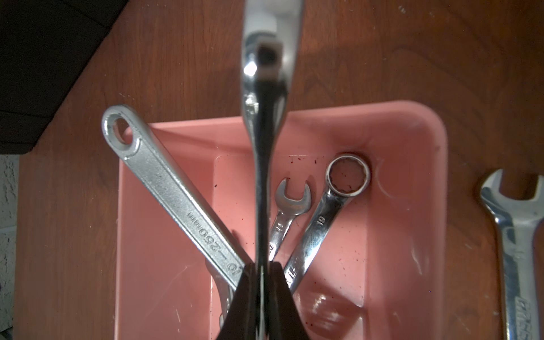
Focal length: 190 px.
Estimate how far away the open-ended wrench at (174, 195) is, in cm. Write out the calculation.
Physical size ≈ 2.1 cm
Edge pixels: (162, 206), (191, 182)
Size in the image = √((191 - 162)² + (206 - 182)²) = 38 px
Depth = focal length × physical size / size in the image = 190 × 2.1 / 38 = 10.5 cm
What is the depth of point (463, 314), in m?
0.12
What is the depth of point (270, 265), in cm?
9.0
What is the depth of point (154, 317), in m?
0.13
